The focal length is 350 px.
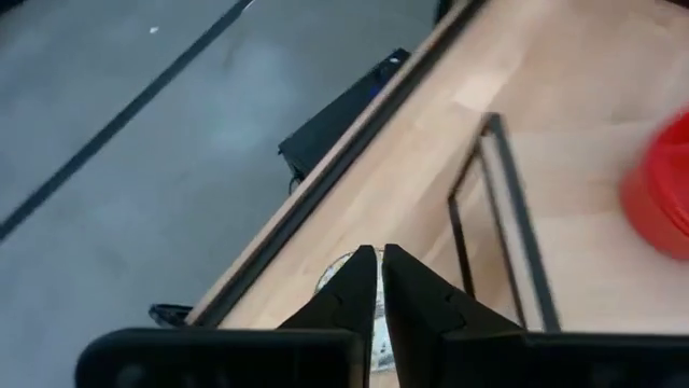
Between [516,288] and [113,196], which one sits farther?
[113,196]

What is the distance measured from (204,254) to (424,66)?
110.1 centimetres

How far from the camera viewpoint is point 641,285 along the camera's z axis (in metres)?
0.255

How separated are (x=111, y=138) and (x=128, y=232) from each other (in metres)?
0.444

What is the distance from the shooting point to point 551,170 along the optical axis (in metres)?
0.291

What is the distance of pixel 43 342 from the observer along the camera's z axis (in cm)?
123.1

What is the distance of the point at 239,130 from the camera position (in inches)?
57.03

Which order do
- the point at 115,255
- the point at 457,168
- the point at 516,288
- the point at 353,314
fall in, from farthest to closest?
the point at 115,255 > the point at 457,168 > the point at 516,288 > the point at 353,314

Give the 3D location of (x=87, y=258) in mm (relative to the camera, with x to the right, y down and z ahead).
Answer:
(-994, 231, 1318)

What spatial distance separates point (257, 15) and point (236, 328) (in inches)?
64.62

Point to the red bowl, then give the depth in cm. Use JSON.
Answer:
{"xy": [658, 199], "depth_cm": 23.3}

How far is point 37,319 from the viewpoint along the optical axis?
4.125 feet

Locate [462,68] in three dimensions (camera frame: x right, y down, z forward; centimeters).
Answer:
(16.3, -18.3, 49.2)

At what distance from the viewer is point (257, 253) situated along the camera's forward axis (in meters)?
0.416

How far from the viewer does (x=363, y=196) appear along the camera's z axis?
1.451 ft

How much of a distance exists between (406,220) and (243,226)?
1.004 m

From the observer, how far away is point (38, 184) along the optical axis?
1433 millimetres

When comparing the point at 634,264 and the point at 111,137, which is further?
the point at 111,137
